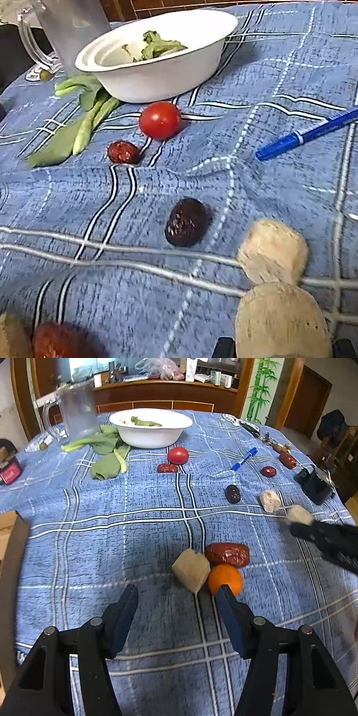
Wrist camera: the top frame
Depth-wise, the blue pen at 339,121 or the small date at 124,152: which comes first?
Out of the blue pen at 339,121 and the small date at 124,152, closest to the camera is the blue pen.
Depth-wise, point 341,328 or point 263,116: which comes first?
Out of point 341,328 and point 263,116, closest to the camera is point 341,328.
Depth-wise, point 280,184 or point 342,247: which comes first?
Out of point 280,184 and point 342,247, closest to the camera is point 342,247.
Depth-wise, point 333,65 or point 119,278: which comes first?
Out of point 333,65 and point 119,278, closest to the camera is point 119,278.
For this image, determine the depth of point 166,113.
Point 166,113 is at a depth of 261 mm.
